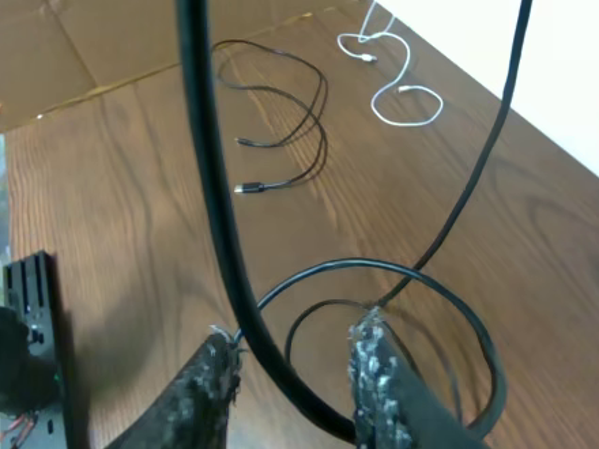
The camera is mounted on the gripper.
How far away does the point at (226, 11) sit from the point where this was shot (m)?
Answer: The camera is 0.849 meters from the point at (226, 11).
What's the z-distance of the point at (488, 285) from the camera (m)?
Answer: The point at (488, 285) sits about 0.538 meters away.
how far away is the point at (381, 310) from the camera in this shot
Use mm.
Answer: Roughly 535 millimeters from the viewpoint.
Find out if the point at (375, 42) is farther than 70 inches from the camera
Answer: No.
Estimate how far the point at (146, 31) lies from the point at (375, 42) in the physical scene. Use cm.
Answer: Around 43.5 centimeters.
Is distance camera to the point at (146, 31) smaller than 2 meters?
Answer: Yes.
